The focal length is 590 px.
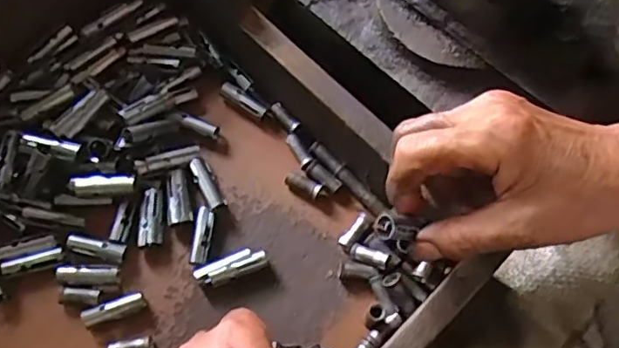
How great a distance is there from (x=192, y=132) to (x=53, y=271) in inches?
4.89

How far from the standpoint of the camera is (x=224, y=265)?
1.180 feet

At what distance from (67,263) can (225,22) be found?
0.183m

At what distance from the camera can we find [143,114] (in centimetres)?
38.0

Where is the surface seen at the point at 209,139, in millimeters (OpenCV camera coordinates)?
(-68, -24, 401)

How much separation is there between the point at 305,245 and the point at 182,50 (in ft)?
0.522

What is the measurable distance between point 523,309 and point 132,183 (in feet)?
0.831

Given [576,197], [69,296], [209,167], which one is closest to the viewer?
[576,197]

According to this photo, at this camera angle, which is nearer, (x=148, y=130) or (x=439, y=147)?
(x=439, y=147)

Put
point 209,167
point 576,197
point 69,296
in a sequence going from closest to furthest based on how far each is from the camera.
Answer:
point 576,197 → point 69,296 → point 209,167

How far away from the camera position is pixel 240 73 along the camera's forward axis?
412mm

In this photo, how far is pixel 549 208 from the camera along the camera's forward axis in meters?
0.262

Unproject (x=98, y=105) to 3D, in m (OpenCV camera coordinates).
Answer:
(-0.135, -0.044, 0.378)

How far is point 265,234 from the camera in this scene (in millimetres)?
380

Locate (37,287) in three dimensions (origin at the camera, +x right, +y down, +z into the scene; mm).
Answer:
(-167, 69, 358)

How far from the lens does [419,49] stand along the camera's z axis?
38.1cm

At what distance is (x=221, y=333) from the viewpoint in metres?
0.272

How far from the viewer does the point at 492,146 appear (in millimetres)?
259

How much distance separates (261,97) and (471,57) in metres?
0.144

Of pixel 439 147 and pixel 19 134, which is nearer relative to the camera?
pixel 439 147

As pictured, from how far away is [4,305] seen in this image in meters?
0.355

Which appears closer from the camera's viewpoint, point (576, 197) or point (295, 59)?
point (576, 197)

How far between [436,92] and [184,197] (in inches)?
6.97
